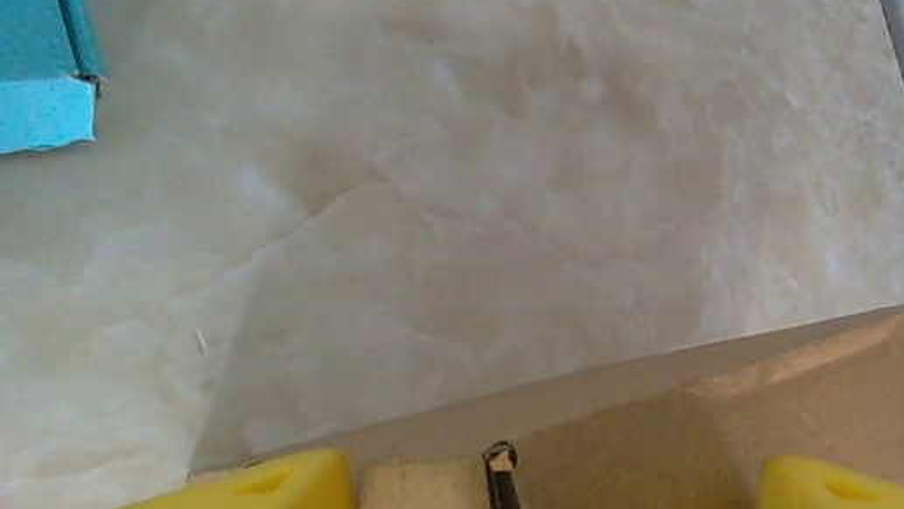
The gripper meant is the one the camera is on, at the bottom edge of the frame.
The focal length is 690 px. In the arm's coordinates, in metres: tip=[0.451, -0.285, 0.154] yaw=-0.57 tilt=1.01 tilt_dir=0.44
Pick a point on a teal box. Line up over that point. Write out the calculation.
Teal box: at (53, 72)
Spot straight below the gripper: (553, 487)
Offset right in the picture ≈ -0.066 m
Offset up in the picture ≈ 0.090 m
Picture right, in the arm's axes = (cos(yaw), sin(yaw)) = (cos(-0.57), sin(-0.57)) = (0.842, -0.540)
Picture up, in the arm's axes = (-sin(yaw), cos(yaw)) = (0.540, 0.842)
Move = offset right × picture right + offset up × picture up = -0.066 × (0.842, -0.540) + 0.090 × (0.540, 0.842) = (-0.007, 0.111) m
Target = tip + move = (0.451, -0.285) + (-0.007, 0.111) = (0.444, -0.174) m
Length of the move = √((-0.007)² + 0.111²) = 0.111 m
Lined up before the move (within 0.02 m)? 0.111 ≥ 0.02, so no
